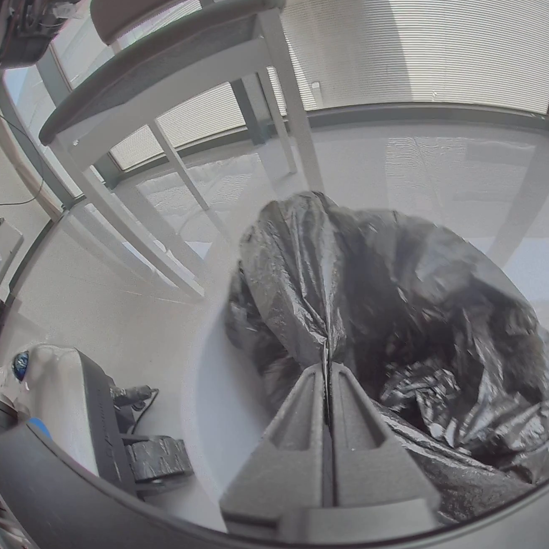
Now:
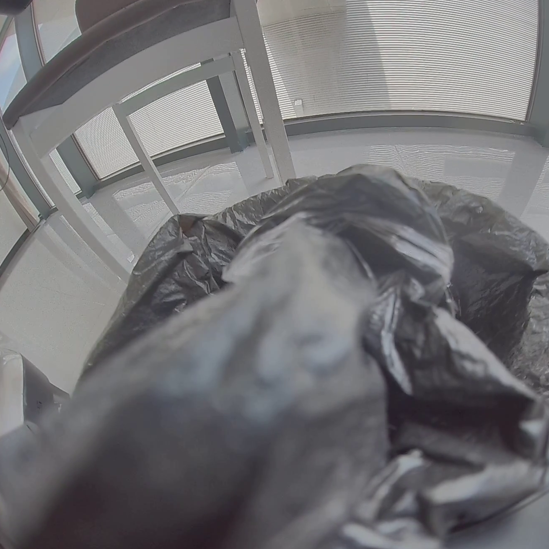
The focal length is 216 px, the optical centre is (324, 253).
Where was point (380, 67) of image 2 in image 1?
[400, 58]
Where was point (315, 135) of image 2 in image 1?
[336, 126]
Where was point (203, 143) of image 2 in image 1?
[226, 135]
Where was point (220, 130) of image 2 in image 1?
[242, 123]
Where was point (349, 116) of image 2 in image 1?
[370, 108]
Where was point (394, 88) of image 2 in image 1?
[415, 79]
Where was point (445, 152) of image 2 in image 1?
[465, 147]
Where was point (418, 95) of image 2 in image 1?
[438, 86]
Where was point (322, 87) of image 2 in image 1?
[343, 78]
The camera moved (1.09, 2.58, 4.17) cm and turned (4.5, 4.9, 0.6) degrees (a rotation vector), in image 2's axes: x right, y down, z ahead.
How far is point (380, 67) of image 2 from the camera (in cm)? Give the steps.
In image 1: (400, 58)
Lens distortion: too large to triangulate
Depth by eye ≈ 71.7 cm
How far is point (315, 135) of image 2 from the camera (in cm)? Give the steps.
In image 1: (336, 126)
Lens distortion: too large to triangulate
Depth by eye ≈ 86.5 cm
